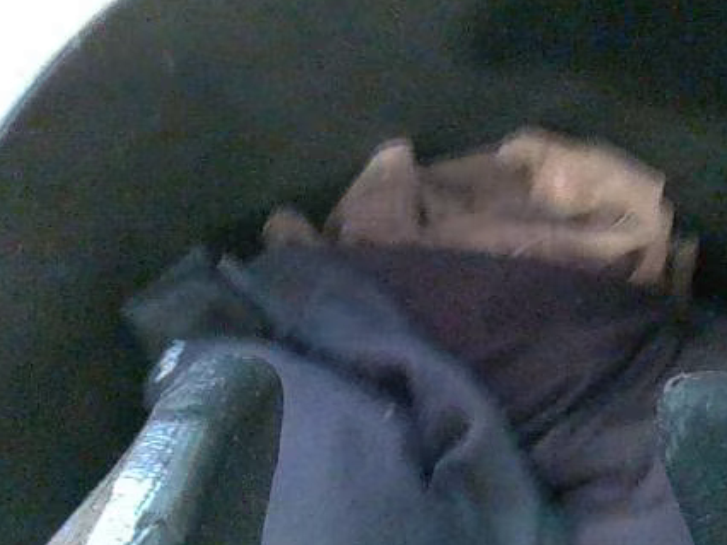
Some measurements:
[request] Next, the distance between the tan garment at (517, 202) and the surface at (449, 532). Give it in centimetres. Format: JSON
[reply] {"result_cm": 17.7}
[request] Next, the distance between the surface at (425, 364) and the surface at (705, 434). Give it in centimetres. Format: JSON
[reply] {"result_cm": 15.6}
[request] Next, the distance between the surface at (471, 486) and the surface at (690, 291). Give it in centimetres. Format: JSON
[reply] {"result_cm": 16.0}
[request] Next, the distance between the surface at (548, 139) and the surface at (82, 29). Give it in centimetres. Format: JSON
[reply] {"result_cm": 18.9}
